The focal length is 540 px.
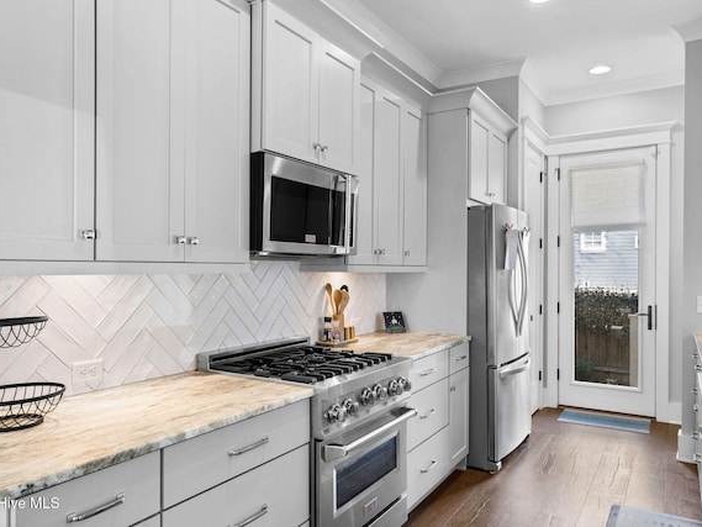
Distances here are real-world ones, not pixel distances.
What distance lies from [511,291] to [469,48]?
72.5 inches

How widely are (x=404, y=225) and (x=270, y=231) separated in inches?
58.0

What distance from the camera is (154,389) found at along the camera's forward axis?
79.3 inches

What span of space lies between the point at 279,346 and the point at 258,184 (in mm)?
1012

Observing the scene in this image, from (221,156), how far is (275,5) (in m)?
0.73

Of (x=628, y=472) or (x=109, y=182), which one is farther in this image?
(x=628, y=472)

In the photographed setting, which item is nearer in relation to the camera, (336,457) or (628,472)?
(336,457)

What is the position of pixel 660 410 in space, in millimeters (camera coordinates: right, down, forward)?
(2750, 1304, 4810)

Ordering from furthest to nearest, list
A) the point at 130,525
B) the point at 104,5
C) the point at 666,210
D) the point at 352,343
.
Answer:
1. the point at 666,210
2. the point at 352,343
3. the point at 104,5
4. the point at 130,525

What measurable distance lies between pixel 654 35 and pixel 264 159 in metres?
3.31

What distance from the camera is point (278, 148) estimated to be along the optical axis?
7.47ft

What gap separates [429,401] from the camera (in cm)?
312

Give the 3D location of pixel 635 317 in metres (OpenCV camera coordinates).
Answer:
(2.61, 0.50, 4.96)

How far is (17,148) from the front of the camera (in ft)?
4.67

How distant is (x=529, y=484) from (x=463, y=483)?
414 millimetres

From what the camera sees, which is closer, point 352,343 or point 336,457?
point 336,457

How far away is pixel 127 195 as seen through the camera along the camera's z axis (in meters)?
1.72

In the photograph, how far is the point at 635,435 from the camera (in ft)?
14.5

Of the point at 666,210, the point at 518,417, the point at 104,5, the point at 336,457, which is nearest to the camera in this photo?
the point at 104,5

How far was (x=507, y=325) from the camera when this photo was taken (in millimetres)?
3776

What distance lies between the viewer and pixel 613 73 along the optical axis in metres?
4.68

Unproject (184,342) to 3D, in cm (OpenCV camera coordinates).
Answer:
(-73, 35, 235)

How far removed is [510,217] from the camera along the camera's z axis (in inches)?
151
